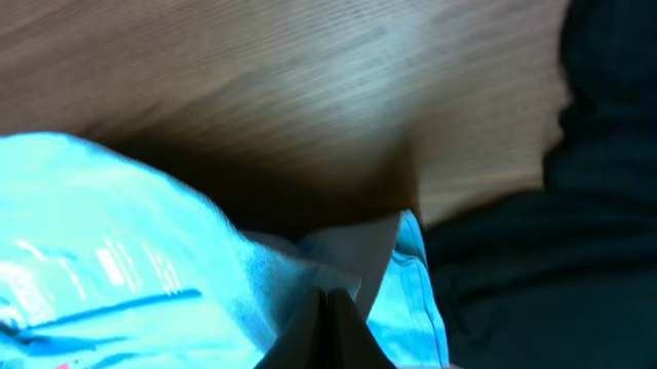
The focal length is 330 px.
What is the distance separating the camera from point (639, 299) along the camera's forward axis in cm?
24.0

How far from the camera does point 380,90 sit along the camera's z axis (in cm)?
24.2

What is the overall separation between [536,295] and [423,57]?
0.195 m

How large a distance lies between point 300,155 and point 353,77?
0.073 meters

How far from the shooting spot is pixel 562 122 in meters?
0.222

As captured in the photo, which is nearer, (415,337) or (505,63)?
(505,63)

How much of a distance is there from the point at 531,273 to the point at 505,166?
0.263 ft

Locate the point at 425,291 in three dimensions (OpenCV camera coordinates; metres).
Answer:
(0.079, 0.086, 0.263)

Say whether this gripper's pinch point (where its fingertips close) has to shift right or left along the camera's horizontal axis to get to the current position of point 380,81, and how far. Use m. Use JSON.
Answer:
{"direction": "right", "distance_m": 0.040}

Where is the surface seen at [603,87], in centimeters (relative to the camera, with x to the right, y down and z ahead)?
(16.7, -5.7, 19.8)

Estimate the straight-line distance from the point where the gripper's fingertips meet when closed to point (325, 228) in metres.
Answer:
0.189

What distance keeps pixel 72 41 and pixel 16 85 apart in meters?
0.080

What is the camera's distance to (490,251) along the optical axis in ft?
0.813

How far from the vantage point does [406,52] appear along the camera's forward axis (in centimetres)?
23.1

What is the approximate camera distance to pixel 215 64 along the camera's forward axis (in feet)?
0.858

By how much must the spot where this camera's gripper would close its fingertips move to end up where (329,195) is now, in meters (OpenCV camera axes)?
(0.003, -0.025, 0.180)

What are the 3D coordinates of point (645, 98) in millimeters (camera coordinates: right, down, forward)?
(186, -49, 192)

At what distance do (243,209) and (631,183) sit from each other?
0.281m

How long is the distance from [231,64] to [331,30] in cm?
8.2

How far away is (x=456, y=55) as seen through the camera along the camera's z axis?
0.225 meters

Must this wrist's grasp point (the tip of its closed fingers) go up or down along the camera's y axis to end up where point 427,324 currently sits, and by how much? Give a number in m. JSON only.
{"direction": "down", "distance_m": 0.081}

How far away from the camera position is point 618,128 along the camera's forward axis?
19.8 centimetres

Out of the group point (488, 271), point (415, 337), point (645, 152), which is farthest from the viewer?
point (415, 337)

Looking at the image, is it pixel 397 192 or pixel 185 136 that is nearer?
pixel 397 192

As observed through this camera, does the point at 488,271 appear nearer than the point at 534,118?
No

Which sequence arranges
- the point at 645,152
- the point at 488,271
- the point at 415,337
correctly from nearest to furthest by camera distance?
the point at 645,152 → the point at 488,271 → the point at 415,337

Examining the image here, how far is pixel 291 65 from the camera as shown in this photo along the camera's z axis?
9.84 inches
